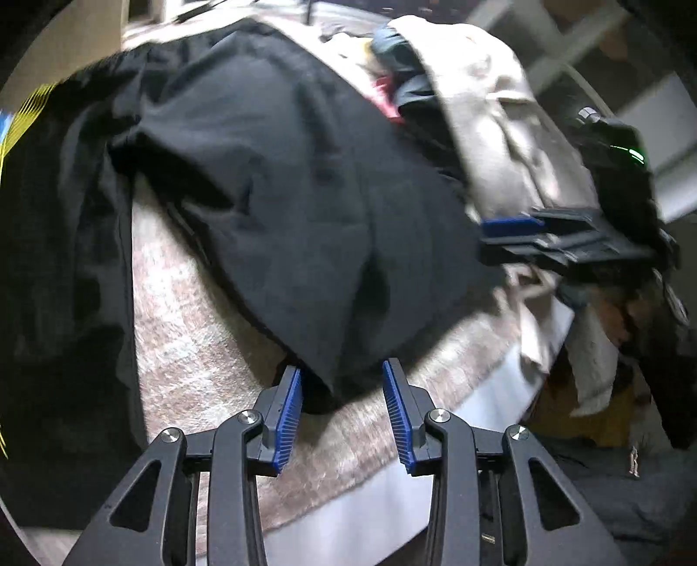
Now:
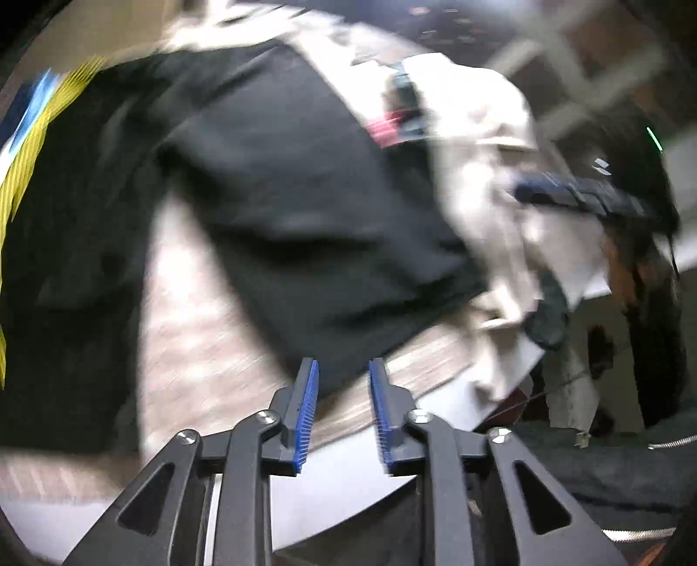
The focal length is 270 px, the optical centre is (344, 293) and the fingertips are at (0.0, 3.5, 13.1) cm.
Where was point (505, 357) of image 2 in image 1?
[544, 323]
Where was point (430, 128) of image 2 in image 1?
[430, 87]
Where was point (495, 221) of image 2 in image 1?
[518, 178]
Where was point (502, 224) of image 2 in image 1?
[525, 182]
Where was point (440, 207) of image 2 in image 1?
[465, 168]
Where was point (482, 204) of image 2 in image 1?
[504, 161]
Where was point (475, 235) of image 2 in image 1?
[505, 195]
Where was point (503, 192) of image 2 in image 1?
[517, 147]
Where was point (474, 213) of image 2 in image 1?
[499, 171]
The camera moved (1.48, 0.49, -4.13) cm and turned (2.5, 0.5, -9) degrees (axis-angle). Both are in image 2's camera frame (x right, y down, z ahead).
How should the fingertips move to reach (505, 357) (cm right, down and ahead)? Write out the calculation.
In image 1: (544, 323)
Lens distortion: too large to triangulate
Depth: about 27.0 cm
Right of the camera: about 18.8 cm
Down from the camera: about 7.4 cm
Offset = (right, down, depth) - fingertips = (18.8, 7.4, 27.0) - (0.0, 3.5, 13.1) = (18.8, 3.9, 13.9) cm
Between the fingers? no
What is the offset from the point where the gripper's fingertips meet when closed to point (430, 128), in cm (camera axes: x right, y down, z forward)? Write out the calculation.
In image 1: (430, 87)
Lens distortion: too large to triangulate
Depth: about 23.4 cm
Right of the camera: about 9.0 cm
Down from the camera: about -17.4 cm
Offset = (right, down, depth) - fingertips = (9.0, -17.4, 23.4) - (0.0, 3.5, 13.1) = (9.0, -20.9, 10.3) cm
Between the fingers? no
